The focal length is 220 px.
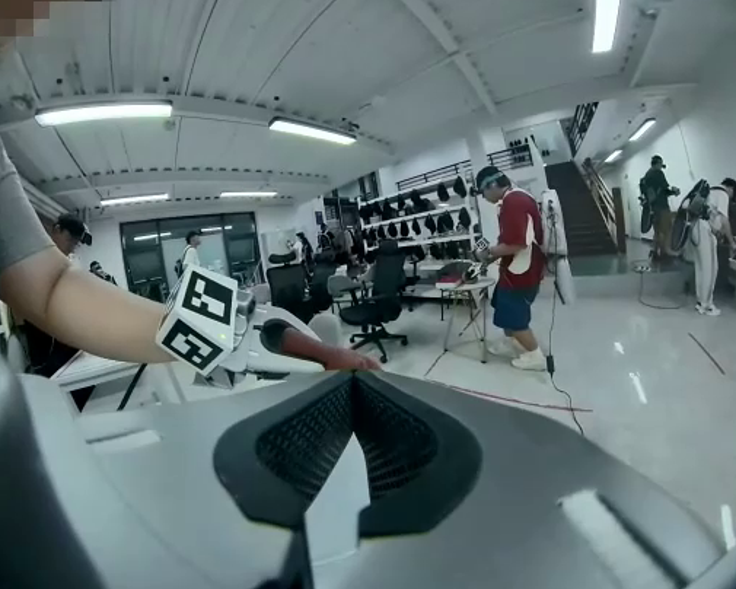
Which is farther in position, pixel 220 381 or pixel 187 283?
pixel 220 381

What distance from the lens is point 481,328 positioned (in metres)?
2.356

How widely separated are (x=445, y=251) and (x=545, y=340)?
1.715m

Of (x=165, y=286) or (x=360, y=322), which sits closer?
(x=360, y=322)

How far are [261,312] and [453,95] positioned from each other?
3267mm

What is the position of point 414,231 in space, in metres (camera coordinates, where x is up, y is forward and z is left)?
(0.946, 3.185, -0.712)

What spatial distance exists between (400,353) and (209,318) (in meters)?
2.114

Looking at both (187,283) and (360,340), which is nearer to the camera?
(187,283)

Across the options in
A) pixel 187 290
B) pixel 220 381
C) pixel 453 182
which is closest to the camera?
pixel 187 290

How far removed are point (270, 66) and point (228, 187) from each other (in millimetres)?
3115

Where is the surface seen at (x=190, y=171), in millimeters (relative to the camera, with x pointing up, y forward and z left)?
(1955, 2661, 2979)

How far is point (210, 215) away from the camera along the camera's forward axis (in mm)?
4010

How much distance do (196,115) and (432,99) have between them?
9.010 ft

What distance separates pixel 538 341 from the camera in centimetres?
181.2

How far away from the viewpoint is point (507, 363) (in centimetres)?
165.9

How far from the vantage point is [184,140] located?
1877 mm

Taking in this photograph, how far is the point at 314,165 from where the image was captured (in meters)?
3.769

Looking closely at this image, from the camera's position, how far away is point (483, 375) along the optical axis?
5.259ft

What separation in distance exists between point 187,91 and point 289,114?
1.187 metres

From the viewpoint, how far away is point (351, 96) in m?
1.897

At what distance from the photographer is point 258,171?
3.483 m

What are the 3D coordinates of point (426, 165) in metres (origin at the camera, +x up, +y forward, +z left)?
(3.610, 5.466, -1.695)

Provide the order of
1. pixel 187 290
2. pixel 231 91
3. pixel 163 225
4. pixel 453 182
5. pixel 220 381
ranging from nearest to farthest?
pixel 187 290 → pixel 220 381 → pixel 231 91 → pixel 453 182 → pixel 163 225
